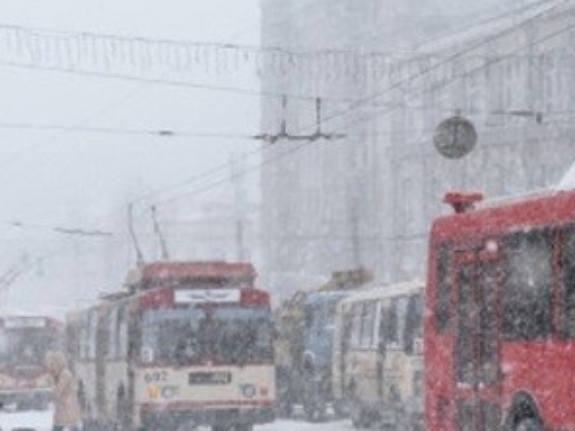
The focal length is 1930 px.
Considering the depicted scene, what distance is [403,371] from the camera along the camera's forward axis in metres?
36.3

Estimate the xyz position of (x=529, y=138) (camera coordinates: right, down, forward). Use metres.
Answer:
(8.19, -2.59, 65.50)

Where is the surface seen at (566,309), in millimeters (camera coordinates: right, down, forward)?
(2538, 859, 17550)

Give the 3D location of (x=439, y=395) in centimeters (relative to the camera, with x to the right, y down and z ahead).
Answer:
(163, 192, 2060)

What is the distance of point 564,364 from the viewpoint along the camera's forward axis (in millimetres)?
17471

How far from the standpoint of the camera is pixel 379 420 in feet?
127

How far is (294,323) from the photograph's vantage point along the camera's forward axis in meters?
48.1

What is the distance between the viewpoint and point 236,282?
36.4 metres

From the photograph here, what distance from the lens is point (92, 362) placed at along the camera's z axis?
41.6 metres

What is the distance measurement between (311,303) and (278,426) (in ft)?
13.8

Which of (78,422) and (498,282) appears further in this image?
(78,422)

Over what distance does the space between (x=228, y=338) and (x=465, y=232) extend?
15696 mm

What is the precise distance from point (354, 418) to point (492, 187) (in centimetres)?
2904

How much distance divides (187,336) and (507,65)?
113 feet

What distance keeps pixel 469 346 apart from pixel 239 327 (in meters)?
16.0

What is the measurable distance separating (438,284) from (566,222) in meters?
3.37

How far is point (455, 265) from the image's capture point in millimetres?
20349

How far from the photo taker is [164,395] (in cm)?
3501

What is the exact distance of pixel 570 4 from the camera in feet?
209
